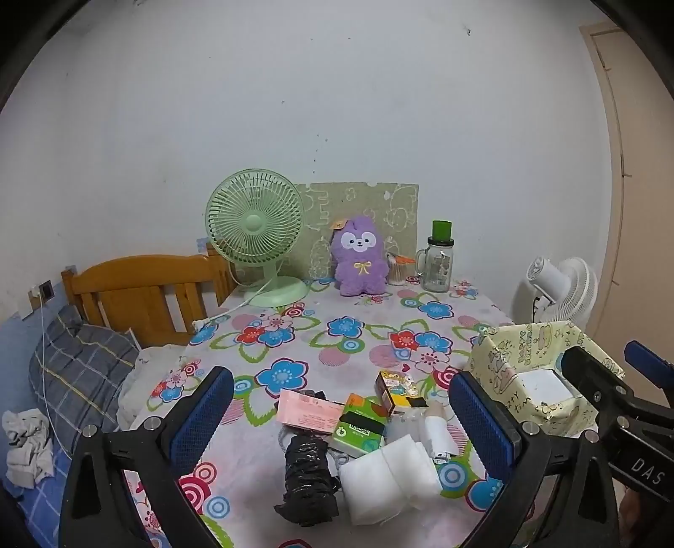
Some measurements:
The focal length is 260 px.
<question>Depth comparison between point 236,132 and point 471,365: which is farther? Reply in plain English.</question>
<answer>Between point 236,132 and point 471,365, the one lying at greater depth is point 236,132.</answer>
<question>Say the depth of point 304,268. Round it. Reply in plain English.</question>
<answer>The distance between the lens and point 304,268 is 78 cm.</answer>
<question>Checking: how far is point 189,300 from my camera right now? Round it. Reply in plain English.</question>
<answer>The image puts point 189,300 at a depth of 76 cm.</answer>
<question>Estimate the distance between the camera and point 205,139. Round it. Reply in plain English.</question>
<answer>The z-distance from the camera to point 205,139 is 60 cm.</answer>
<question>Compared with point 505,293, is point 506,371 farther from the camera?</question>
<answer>no</answer>
